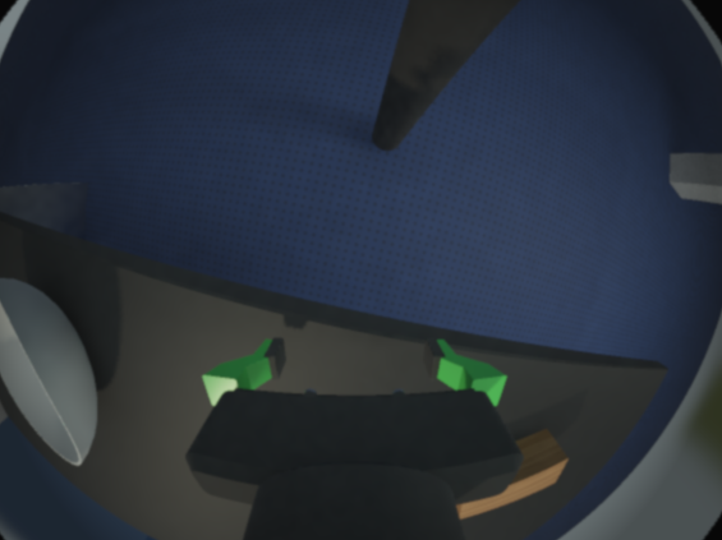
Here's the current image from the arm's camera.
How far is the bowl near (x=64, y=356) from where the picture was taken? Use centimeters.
about 10.9 cm
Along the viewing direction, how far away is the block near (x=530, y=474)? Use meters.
about 0.150 m
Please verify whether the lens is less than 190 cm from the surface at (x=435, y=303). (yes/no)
yes
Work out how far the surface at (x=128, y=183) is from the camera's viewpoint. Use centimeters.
about 74.0 cm
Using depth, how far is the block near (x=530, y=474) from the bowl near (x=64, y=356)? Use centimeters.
about 38.9 cm
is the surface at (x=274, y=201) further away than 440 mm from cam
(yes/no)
yes
